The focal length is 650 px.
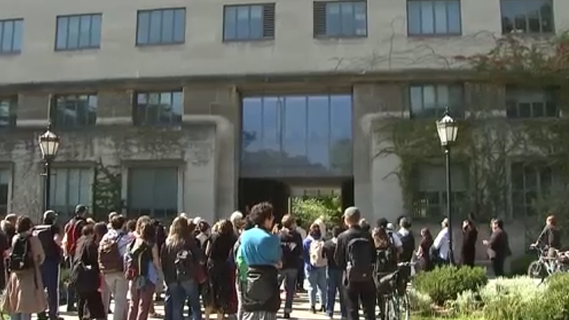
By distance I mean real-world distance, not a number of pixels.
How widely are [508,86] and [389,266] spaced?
667 inches

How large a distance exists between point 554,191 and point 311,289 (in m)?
13.5

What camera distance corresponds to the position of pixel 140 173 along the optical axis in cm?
2657

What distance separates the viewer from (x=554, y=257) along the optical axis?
17.6 m

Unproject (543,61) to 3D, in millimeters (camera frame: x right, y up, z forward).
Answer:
(10013, 3820, 25093)

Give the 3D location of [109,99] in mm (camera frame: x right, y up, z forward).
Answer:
(-7203, 2506, 27218)

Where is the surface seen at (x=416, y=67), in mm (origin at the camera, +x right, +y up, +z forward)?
(5121, 3583, 25291)

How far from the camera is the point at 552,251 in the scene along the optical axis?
57.9 ft

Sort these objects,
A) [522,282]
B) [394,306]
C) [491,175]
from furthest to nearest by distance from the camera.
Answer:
[491,175] → [522,282] → [394,306]

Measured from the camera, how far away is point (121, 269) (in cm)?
1134

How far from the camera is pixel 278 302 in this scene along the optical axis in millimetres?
7995

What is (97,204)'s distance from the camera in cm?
2647

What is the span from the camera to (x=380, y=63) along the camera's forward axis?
2548 centimetres

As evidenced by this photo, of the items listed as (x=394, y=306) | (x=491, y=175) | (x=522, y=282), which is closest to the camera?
(x=394, y=306)

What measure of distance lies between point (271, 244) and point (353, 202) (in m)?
18.7

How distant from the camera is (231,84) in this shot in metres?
26.0

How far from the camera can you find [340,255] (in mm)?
9381

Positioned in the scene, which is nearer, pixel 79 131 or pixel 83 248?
pixel 83 248

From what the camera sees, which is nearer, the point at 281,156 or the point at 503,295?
the point at 503,295

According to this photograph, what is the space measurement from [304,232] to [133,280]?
9259 millimetres

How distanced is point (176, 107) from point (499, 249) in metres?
14.4

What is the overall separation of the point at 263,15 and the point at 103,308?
16906mm

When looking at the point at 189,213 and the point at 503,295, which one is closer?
the point at 503,295
